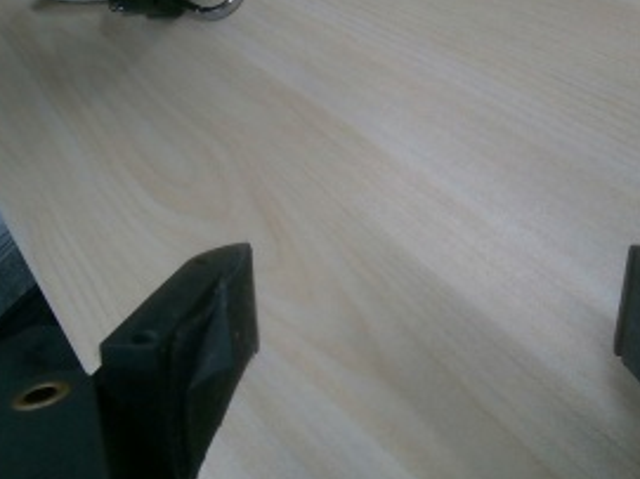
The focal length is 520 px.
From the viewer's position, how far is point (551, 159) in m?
0.133

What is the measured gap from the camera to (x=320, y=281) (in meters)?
0.147

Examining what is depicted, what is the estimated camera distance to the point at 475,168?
0.141m

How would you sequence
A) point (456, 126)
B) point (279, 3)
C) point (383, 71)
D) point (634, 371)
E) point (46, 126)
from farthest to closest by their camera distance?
point (46, 126) → point (279, 3) → point (383, 71) → point (456, 126) → point (634, 371)

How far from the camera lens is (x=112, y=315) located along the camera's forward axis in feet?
0.568

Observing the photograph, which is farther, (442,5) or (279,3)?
(279,3)

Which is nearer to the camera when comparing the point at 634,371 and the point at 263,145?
the point at 634,371

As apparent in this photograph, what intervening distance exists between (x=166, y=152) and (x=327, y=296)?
0.301 feet

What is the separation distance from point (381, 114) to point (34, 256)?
0.447 ft

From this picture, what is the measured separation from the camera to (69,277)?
0.619 feet

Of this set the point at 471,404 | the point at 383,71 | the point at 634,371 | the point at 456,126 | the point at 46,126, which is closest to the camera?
the point at 634,371

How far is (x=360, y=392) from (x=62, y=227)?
0.439 ft

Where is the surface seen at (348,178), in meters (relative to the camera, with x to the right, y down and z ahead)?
(0.009, -0.019, 0.158)

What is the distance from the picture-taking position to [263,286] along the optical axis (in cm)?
15.4

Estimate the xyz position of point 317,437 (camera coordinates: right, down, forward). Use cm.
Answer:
(0.0, 4.9, 12.8)

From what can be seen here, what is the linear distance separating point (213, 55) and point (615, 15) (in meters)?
0.147

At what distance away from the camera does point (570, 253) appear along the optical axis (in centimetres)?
12.1

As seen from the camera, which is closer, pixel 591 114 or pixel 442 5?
pixel 591 114

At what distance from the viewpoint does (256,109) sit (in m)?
0.188

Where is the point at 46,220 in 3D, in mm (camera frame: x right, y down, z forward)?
(-102, -7, 208)

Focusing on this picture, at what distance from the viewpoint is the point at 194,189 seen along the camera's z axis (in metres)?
0.183

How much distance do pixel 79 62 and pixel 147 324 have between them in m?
0.217

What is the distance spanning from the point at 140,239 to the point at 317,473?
10.1 centimetres
